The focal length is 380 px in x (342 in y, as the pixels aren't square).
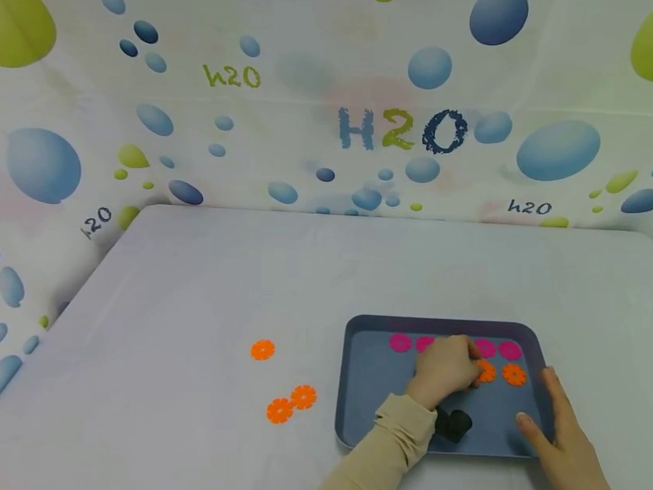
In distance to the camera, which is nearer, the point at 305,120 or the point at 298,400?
the point at 298,400

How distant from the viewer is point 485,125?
0.544m

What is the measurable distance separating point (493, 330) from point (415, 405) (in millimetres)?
224

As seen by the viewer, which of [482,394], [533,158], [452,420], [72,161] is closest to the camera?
[452,420]

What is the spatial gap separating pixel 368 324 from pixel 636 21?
1.774 ft

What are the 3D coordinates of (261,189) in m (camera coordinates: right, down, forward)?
(-0.120, -0.116, 0.727)

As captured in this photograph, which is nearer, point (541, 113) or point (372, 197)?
point (541, 113)

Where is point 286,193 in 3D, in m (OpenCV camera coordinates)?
(-0.074, -0.108, 0.728)

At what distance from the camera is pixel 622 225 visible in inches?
26.66

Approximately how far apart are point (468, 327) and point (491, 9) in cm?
46.4

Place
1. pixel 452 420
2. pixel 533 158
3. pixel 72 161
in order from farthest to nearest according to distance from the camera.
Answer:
1. pixel 72 161
2. pixel 533 158
3. pixel 452 420

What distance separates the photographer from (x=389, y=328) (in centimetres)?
55.7

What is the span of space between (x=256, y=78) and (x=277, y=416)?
0.505m

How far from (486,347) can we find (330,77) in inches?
19.01

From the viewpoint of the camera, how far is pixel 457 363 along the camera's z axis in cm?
42.3

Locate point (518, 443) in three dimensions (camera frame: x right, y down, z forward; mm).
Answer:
(234, 269, 445)

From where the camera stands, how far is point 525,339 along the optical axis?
515 millimetres

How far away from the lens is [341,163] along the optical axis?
0.650m

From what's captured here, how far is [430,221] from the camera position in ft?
2.384

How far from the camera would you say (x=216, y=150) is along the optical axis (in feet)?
2.159

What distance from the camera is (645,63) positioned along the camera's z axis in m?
0.427

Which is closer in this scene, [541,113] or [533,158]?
[541,113]

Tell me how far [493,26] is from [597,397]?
641mm
